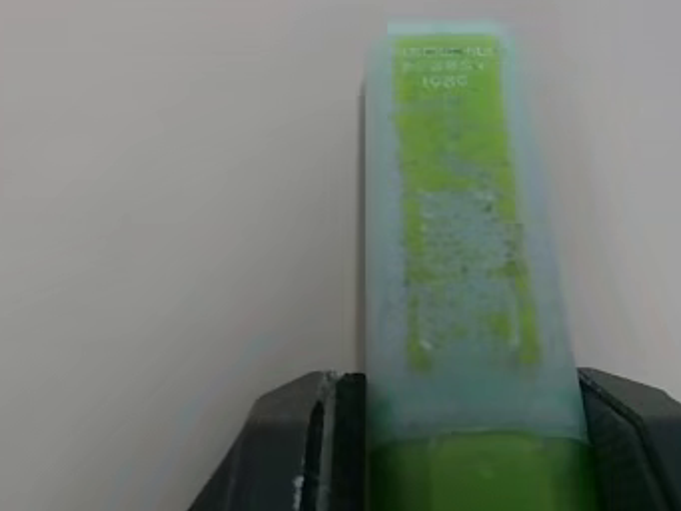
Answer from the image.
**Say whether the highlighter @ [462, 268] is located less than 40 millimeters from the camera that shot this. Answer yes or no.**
no

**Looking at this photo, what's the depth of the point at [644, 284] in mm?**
115 millimeters

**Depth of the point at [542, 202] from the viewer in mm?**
101 millimeters

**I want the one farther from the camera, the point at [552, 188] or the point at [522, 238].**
the point at [552, 188]

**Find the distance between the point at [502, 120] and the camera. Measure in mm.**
109 millimeters

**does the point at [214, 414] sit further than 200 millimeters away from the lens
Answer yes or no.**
no

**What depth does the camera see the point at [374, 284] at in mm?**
96 millimeters

